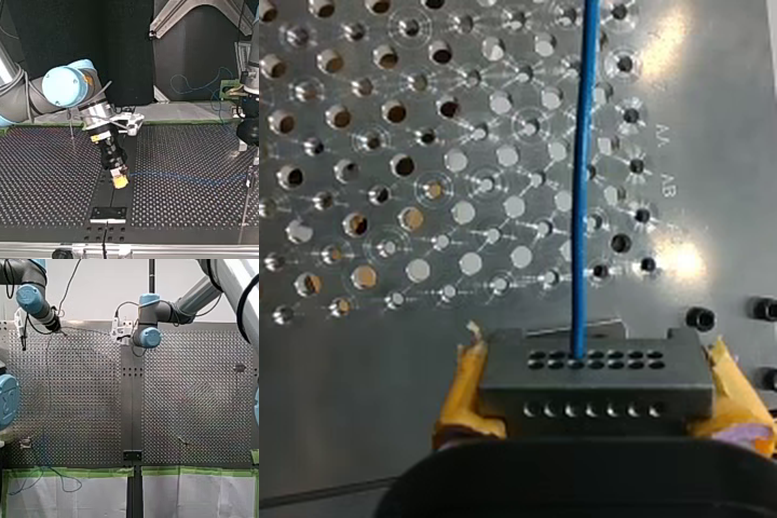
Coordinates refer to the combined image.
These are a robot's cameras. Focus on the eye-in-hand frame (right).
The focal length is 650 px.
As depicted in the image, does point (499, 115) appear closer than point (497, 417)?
No

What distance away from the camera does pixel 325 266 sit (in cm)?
25.2

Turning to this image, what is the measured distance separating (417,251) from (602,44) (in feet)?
0.36

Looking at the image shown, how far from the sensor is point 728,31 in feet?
0.85

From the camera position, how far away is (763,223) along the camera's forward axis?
26.1 centimetres

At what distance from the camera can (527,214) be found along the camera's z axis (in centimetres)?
25.6

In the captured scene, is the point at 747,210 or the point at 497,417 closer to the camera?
the point at 497,417

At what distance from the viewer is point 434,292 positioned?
0.835ft

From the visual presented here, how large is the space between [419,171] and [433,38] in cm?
5.0

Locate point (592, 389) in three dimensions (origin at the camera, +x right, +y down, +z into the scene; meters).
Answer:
(0.012, 0.021, 0.102)

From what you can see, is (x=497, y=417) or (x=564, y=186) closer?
(x=497, y=417)

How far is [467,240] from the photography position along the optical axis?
0.26 m

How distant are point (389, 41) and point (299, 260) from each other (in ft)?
0.29

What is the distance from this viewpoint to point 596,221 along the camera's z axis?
0.849 ft

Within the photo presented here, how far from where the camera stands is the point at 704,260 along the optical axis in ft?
0.85

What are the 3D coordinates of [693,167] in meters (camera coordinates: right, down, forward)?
(0.071, -0.037, 0.259)

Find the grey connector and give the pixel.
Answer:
(596,379)

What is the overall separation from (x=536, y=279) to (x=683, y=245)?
0.06 m
